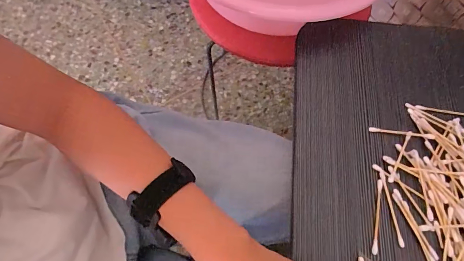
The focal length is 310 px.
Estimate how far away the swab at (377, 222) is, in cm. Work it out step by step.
Edges: (379, 178), (374, 256)
Real size ≈ 7.7 cm
Apparent size = sqrt((379 - 374)^2 + (256 - 178)^2) = 78 px
Depth = focal length * real size / apparent size = 310 * 7.7 / 78 = 30.6 cm
